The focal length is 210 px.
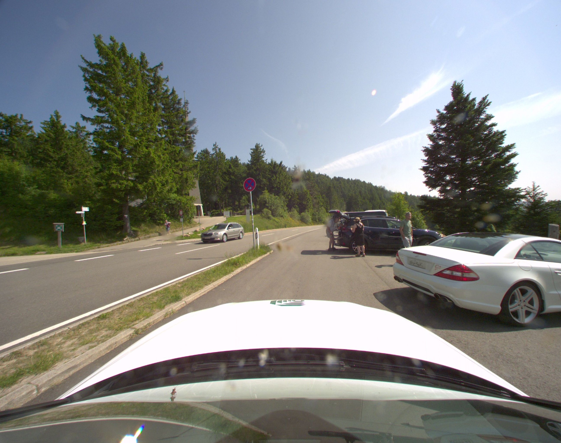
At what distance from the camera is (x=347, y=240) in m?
9.19

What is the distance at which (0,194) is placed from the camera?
18.3 m

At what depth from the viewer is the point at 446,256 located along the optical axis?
3.41m

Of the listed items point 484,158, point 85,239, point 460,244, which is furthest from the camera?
point 85,239

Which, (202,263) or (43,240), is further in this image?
(43,240)

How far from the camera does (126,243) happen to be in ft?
64.2

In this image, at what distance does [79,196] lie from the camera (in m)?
21.7

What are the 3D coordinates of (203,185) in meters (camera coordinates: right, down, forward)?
(-25.25, -10.65, 65.54)

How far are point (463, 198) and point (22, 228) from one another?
34.1 meters

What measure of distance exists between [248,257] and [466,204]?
15.2 meters

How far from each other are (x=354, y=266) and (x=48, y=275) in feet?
30.7

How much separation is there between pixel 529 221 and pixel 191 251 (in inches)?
1171

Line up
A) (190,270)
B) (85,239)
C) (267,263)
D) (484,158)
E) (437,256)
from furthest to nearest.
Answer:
(85,239)
(484,158)
(267,263)
(190,270)
(437,256)

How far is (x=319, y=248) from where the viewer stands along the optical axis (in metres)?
11.0

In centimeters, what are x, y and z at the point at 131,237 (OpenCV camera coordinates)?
(-1497, 166, 2053)

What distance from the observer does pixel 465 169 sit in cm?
1396

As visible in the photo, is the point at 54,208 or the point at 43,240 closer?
the point at 43,240

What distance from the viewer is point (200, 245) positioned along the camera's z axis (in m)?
13.7

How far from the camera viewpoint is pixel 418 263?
372 cm

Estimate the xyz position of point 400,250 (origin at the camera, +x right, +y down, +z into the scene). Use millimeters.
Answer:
(2394, 616, 4314)

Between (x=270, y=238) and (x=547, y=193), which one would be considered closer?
(x=270, y=238)

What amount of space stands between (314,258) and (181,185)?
25.9 meters

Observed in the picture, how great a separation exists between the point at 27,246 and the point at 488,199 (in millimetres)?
32916
